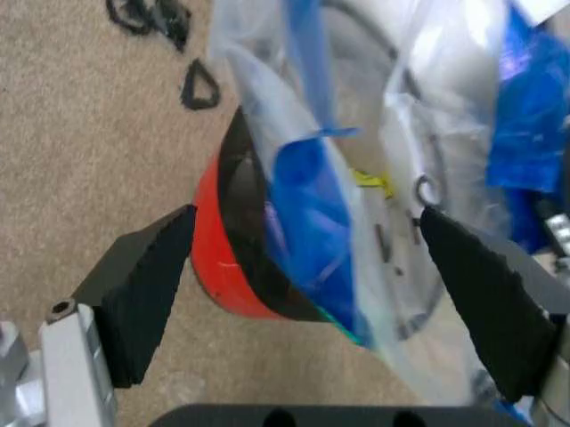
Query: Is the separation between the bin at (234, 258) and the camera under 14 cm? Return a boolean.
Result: False
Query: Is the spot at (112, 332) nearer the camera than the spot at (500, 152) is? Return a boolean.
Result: True
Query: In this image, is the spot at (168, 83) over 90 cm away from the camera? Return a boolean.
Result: False
